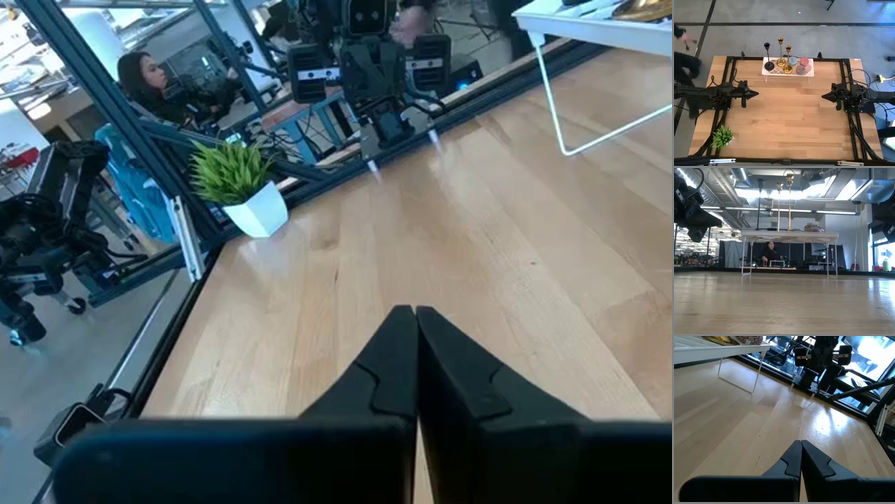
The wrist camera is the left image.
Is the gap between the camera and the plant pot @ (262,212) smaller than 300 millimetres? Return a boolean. False
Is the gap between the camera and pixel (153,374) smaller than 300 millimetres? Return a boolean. False
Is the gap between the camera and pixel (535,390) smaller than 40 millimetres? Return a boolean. False
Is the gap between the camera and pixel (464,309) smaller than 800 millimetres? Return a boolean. True
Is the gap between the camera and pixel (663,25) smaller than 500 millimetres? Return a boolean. True
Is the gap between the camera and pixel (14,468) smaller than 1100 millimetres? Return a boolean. False
